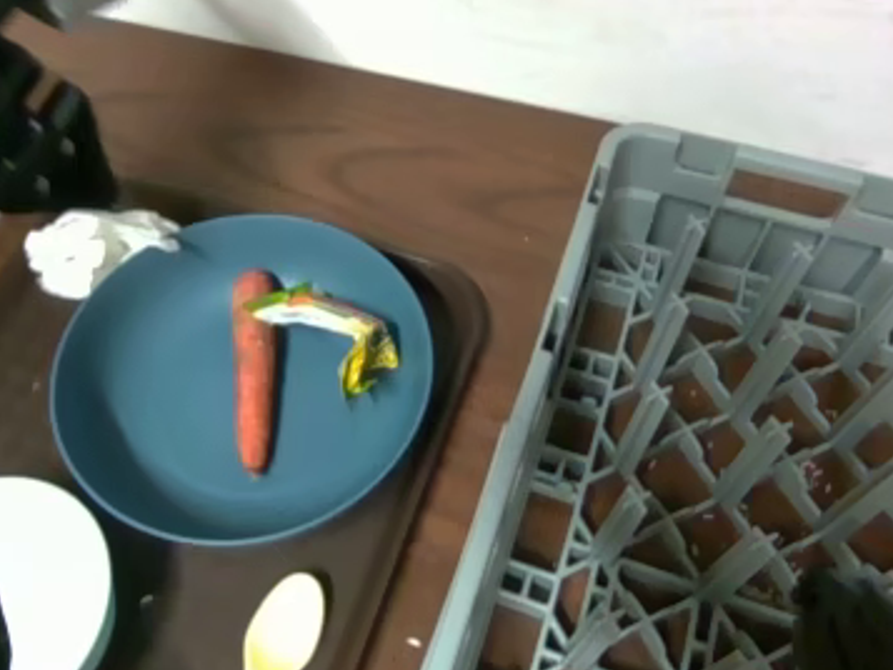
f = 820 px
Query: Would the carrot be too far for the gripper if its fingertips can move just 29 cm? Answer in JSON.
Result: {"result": true}
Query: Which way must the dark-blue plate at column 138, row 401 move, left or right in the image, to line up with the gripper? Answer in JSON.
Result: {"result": "right"}
